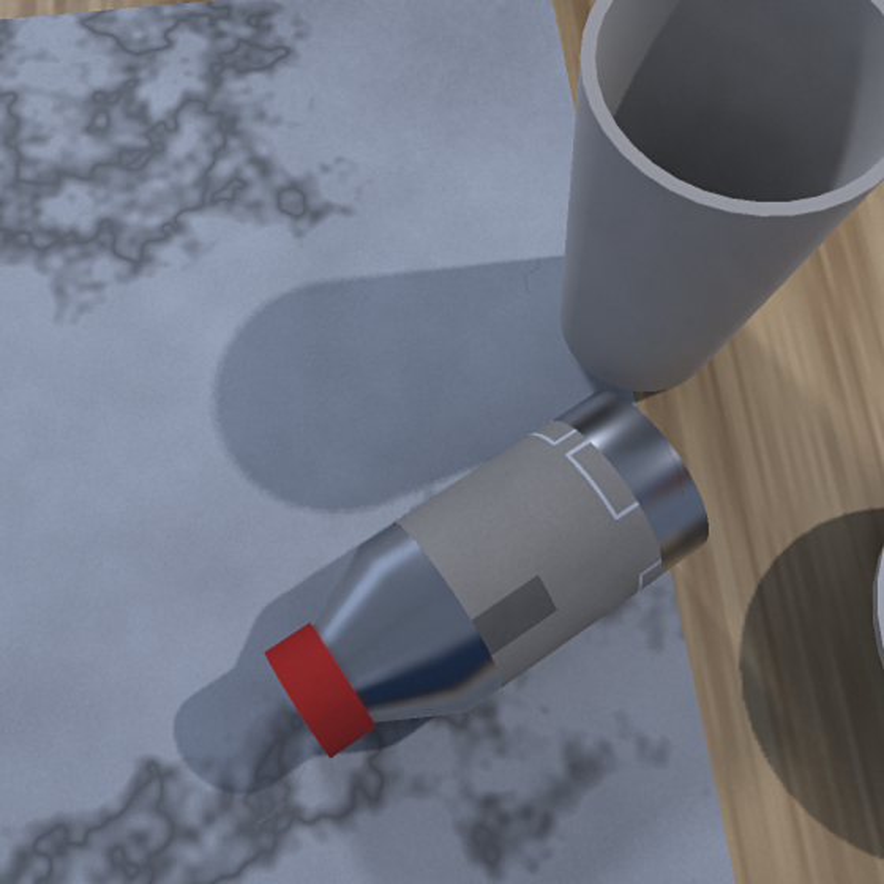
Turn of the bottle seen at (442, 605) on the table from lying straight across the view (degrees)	34 degrees
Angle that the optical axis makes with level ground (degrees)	70 degrees
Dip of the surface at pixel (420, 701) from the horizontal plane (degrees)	64 degrees
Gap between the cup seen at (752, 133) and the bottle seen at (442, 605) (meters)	0.015 m
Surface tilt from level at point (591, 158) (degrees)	85 degrees
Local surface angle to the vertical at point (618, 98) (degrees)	5 degrees
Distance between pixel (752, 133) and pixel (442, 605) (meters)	0.142 m
